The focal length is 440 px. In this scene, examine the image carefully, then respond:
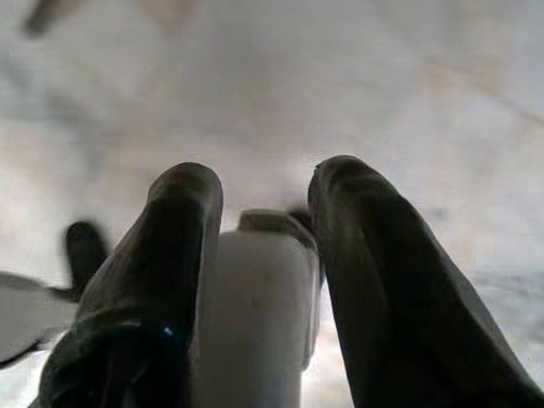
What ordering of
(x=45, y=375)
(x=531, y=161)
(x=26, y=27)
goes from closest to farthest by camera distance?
(x=45, y=375), (x=531, y=161), (x=26, y=27)

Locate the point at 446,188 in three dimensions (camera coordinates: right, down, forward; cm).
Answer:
(24.5, -2.2, 62.2)

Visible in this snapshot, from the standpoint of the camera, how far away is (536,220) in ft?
1.913

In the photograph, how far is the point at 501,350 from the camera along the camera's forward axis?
0.070 metres

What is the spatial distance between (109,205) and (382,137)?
0.415 meters

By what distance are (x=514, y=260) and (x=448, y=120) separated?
210 millimetres

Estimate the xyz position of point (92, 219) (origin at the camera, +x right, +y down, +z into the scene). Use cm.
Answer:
(-27.2, 2.4, 63.6)

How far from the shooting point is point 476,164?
0.599m

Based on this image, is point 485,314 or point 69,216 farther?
point 69,216

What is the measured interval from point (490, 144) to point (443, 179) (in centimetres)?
7.5

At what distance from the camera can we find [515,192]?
0.584 meters

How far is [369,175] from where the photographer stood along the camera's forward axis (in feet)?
0.277

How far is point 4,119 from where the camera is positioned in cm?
70.4

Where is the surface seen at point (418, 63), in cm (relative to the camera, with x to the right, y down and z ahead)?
(20.4, -19.7, 61.9)

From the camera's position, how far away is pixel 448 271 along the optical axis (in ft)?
0.218

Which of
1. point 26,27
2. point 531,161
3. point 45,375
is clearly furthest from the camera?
point 26,27

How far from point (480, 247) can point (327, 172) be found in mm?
581

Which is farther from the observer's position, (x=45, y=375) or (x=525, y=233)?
(x=525, y=233)

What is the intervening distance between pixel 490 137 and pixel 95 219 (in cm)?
57.0

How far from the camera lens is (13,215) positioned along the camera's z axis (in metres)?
0.646

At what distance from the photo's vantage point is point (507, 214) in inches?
23.27

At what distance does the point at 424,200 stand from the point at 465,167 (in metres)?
0.069

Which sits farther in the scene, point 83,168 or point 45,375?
point 83,168
